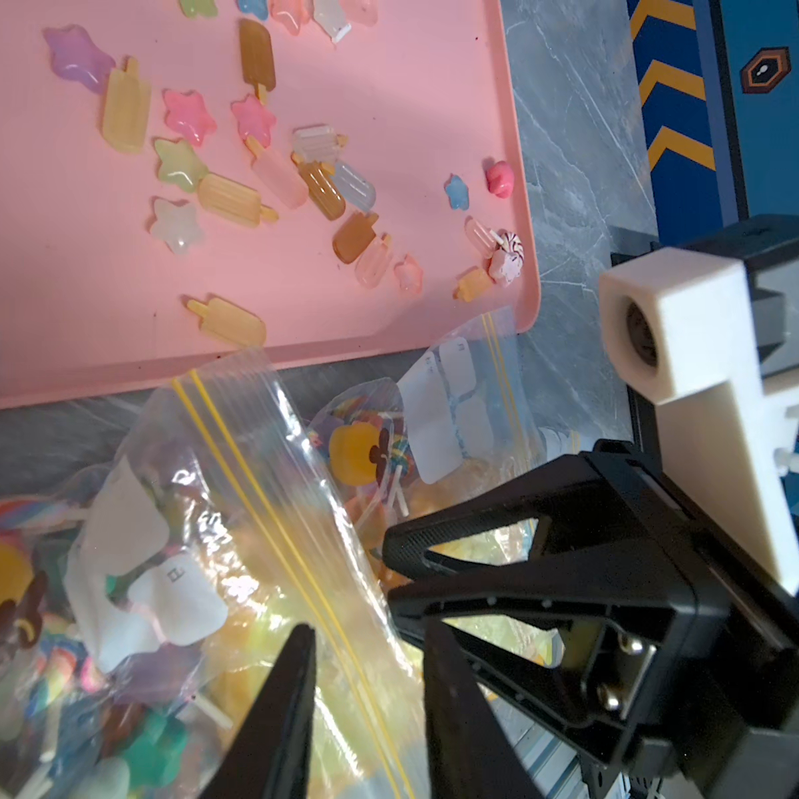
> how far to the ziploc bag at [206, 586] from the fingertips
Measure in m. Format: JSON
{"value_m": 0.053}
